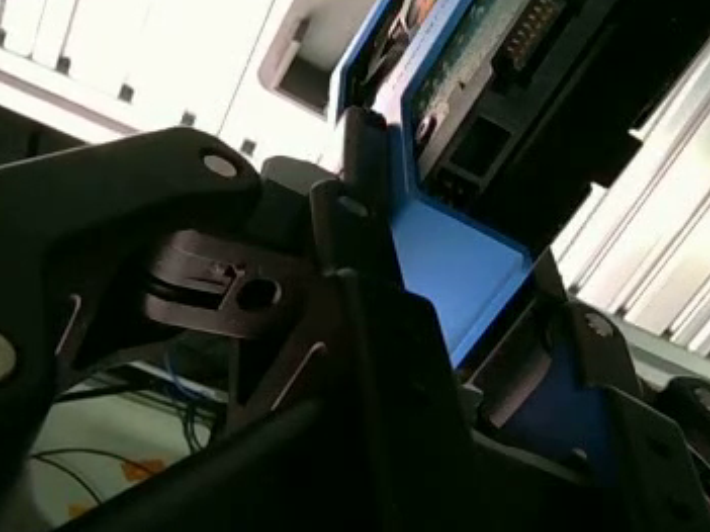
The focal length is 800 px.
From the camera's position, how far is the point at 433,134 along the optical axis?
13.9 centimetres

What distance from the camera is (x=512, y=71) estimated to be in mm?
124

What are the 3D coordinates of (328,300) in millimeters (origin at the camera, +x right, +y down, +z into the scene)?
(-3, 4, 98)

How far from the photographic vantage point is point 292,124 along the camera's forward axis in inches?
19.37

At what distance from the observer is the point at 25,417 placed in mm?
69

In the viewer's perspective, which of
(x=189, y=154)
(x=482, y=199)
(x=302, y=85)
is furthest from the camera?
(x=302, y=85)

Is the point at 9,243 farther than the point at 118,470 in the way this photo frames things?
No

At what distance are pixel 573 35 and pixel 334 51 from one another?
357 millimetres

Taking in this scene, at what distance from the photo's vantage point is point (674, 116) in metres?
0.48

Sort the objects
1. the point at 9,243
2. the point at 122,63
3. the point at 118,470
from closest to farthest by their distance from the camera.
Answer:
the point at 9,243 < the point at 122,63 < the point at 118,470

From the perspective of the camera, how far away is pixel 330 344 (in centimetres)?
9.3

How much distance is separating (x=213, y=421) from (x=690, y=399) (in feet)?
4.51

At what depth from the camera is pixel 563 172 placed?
5.11 inches

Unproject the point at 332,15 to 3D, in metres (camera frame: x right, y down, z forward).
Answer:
(-0.012, -0.141, 0.449)

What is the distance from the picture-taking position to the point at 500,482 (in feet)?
0.29

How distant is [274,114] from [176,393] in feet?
3.23

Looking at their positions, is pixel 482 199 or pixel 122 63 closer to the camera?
pixel 482 199

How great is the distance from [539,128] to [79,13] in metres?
0.41

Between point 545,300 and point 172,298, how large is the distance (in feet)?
0.20

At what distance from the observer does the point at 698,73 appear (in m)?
0.46

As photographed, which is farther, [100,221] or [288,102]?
[288,102]

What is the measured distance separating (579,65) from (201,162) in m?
0.06

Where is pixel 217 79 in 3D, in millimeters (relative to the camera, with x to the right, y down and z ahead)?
(-82, -112, 480)
